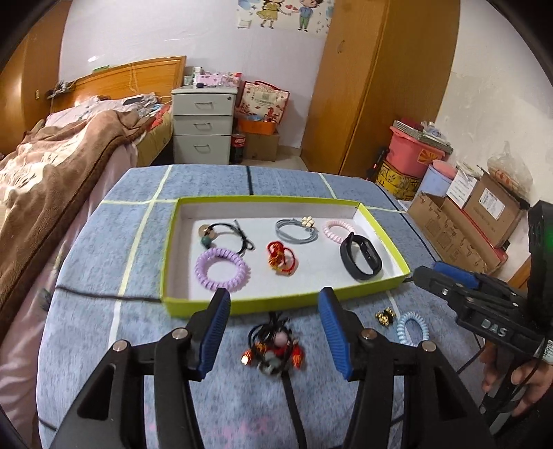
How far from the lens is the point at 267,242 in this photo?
26.4cm

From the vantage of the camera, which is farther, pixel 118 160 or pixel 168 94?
pixel 168 94

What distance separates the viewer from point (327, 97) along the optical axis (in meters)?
1.19

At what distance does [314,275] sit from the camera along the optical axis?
9.40 inches

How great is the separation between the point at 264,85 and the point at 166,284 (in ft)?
5.34

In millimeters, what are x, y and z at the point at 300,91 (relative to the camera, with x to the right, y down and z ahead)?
(223, -1193, 1430)

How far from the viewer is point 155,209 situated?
0.897 feet

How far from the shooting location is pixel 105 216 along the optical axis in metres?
0.24

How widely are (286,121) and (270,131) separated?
10.33 inches

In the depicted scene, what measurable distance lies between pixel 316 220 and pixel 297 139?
1663 mm

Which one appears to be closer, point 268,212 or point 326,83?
point 268,212

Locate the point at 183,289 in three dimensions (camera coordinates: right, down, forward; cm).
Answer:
(-8.9, 5.1, 19.5)

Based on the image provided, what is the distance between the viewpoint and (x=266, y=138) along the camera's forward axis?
149.7 centimetres

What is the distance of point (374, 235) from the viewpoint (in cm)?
29.6

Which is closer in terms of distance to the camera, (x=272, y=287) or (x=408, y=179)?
(x=272, y=287)

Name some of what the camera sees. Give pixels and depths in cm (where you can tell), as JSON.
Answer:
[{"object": "green tray", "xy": [277, 304], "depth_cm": 18.5}, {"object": "blue cloth", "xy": [104, 242], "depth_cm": 21.1}, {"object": "tasselled black bracelet", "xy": [275, 349]}]

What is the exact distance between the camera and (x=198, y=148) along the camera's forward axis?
123.2 cm

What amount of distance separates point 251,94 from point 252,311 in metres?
1.57
